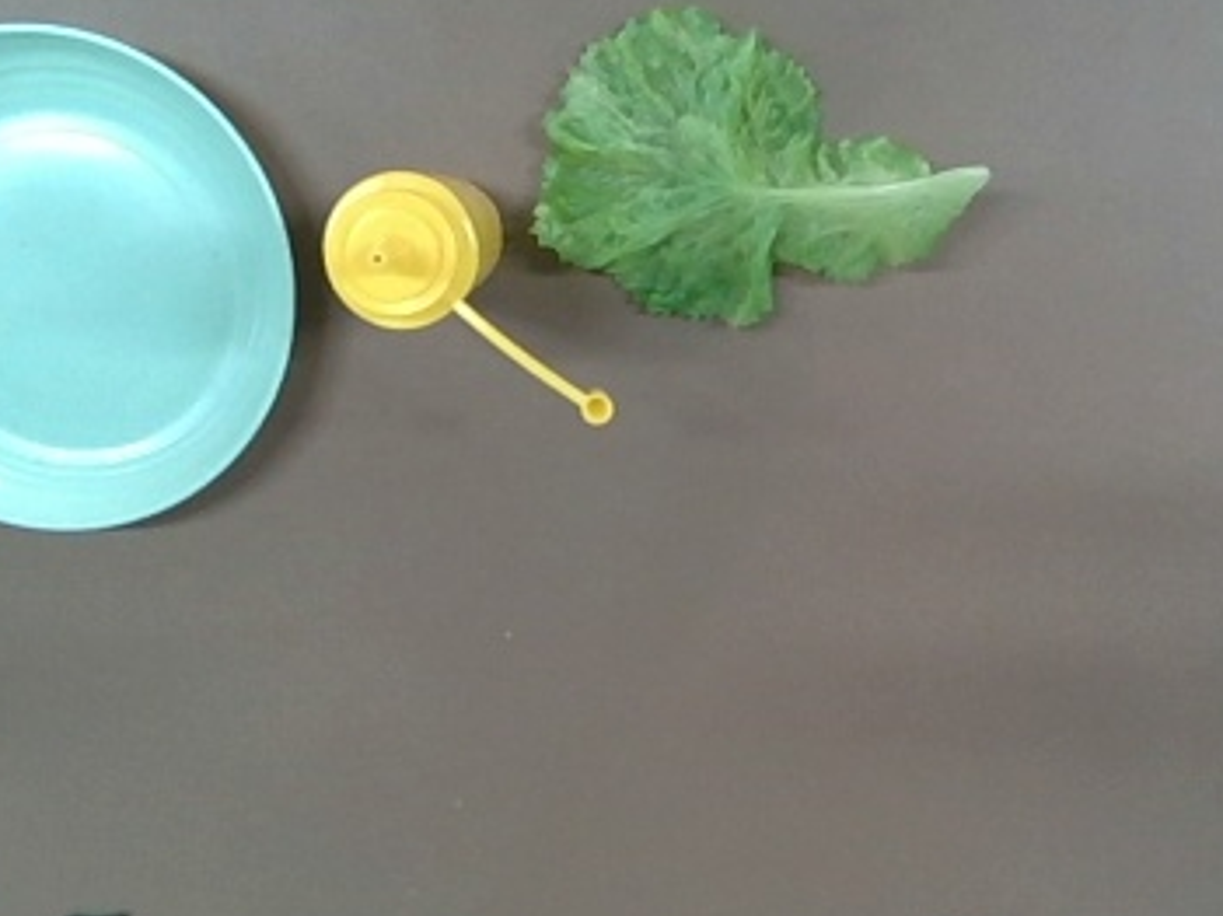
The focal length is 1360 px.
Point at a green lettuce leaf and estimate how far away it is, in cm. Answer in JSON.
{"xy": [690, 180], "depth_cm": 53.2}
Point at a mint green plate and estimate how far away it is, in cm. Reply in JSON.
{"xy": [40, 232], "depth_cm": 54.5}
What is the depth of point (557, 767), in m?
0.60
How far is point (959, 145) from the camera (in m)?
0.55
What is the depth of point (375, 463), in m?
0.57
